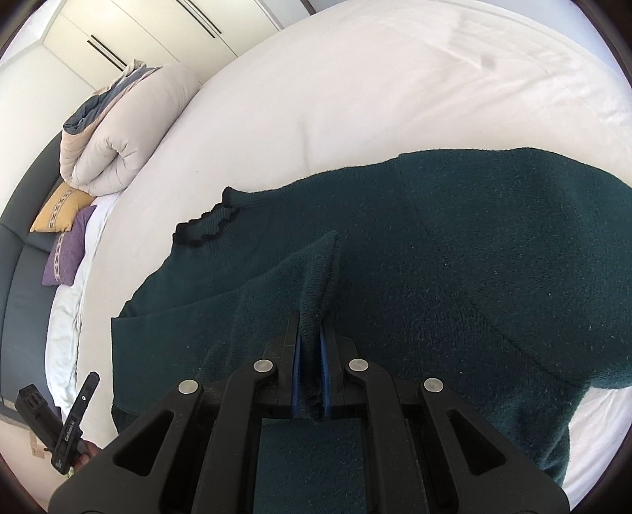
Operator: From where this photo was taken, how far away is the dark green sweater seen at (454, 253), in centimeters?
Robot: About 12.9 centimeters.
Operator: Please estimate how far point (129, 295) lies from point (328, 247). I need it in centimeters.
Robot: About 39.4 centimeters.
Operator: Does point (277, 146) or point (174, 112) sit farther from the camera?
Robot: Point (174, 112).
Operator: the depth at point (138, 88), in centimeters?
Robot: About 60.2 centimeters.
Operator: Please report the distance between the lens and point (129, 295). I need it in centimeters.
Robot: About 34.8 centimeters.
